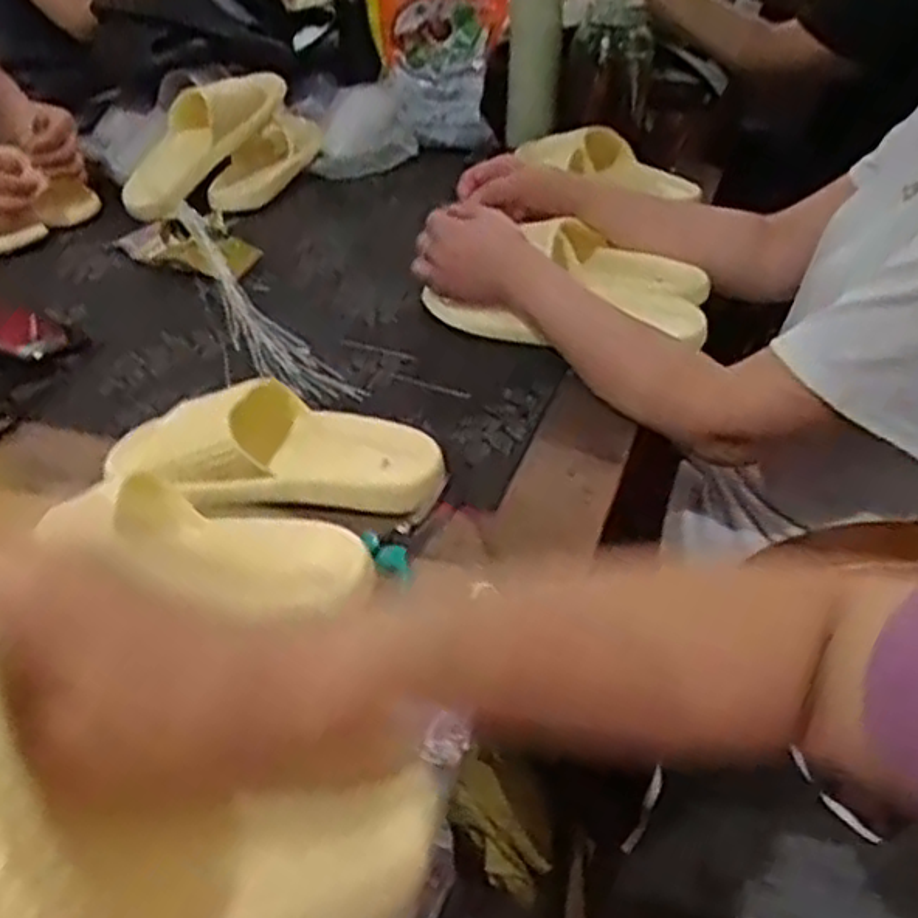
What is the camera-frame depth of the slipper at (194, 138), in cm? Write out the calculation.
Edges: (129, 214), (272, 73)
True span across the view ≈ 23.9 cm
Apparent span = sqrt((272 - 129)^2 + (214 - 73)^2) = 201 px
Focal length ≈ 950 px
Distance = focal length * true span / apparent span = 950 * 23.9 / 201 = 113.0 cm
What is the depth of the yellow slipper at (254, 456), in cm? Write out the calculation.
Edges: (108, 451), (444, 466)
True span across the view ≈ 24.5 cm
Apparent span = sqrt((444 - 108)^2 + (466 - 451)^2) = 336 px
Distance = focal length * true span / apparent span = 950 * 24.5 / 336 = 69.3 cm
